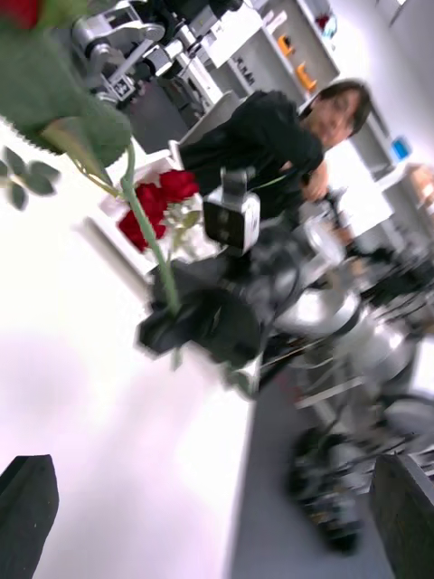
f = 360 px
Need to know the nearer one: the spot at pixel (50, 256) or the spot at pixel (366, 43). Use a full sentence.
Depth-wise, of the spot at pixel (50, 256) and the spot at pixel (366, 43), the nearer is the spot at pixel (50, 256).
Please report the distance between the lens and the spot at pixel (226, 259). Answer in cm. Use a full sentence.
From the viewpoint of this photo, the spot at pixel (226, 259) is 32.2 centimeters away.
Give the depth of the spot at pixel (183, 73) relative to the camera. Answer in cm. Use a full sentence.
The depth at the spot at pixel (183, 73) is 287.9 centimeters.
Tell me if the spot at pixel (39, 362) is nearer to the camera than 70 centimeters. Yes or no?
Yes.
Find the depth of the spot at pixel (394, 136). Answer in cm. Use a full sentence.
Along the camera's viewing axis, the spot at pixel (394, 136) is 401.0 centimeters out.
Estimate the camera's range to the spot at pixel (71, 422). Answer in cm. Use a full sentence.
The camera's distance to the spot at pixel (71, 422) comes out to 40.7 centimeters.
